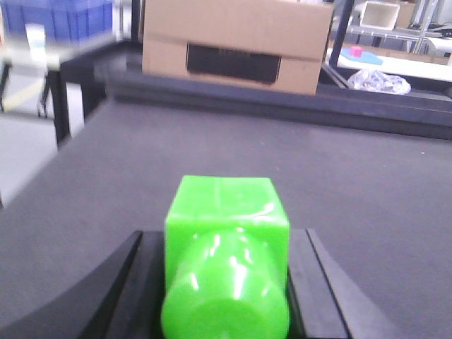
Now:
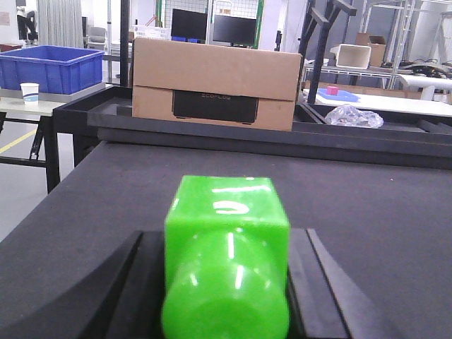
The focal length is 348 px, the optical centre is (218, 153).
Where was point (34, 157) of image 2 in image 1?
[41, 107]
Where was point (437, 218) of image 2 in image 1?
out of view
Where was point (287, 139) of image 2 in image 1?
[310, 104]
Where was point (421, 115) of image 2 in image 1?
[450, 83]
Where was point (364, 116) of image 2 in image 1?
[390, 81]
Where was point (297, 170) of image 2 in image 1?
[320, 139]
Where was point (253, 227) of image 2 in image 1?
moved
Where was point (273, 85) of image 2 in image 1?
[300, 42]
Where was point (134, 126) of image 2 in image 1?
[144, 84]
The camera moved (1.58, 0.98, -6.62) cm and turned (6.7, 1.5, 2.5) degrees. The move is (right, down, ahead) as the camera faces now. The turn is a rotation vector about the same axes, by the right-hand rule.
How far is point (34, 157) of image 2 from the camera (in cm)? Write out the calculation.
Match in image 1: (41, 107)
Lens distortion: small
Corrected for the turn = (41, 107) rotated by (-6.7, -1.5, -2.5) degrees = (30, 156)
Shift in x = 30 - 34 = -4 px, too small to triangulate
Estimated depth ≈ 148.4 cm
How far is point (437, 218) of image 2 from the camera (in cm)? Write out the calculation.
Match in image 1: out of view, so can't triangulate
Estimated depth ≈ 73.6 cm
